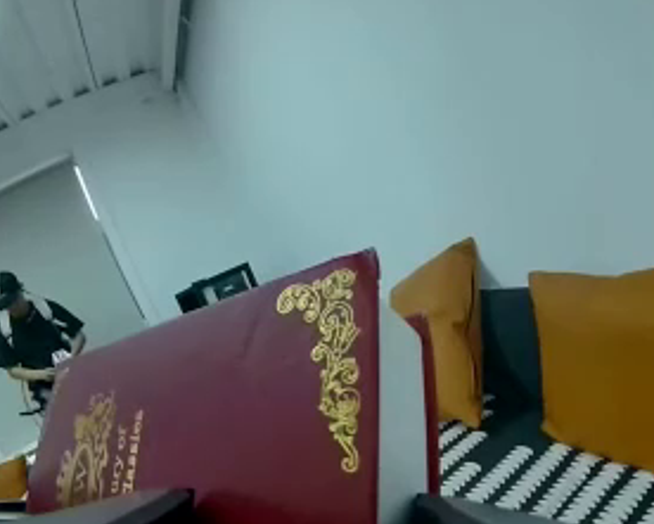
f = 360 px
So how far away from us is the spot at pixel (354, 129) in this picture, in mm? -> 1298 mm
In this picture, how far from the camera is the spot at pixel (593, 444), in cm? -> 56.9 cm
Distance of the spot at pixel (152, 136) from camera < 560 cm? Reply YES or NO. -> YES
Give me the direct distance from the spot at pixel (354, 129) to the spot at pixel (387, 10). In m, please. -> 0.435 m
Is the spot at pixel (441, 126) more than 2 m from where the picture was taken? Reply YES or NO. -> NO
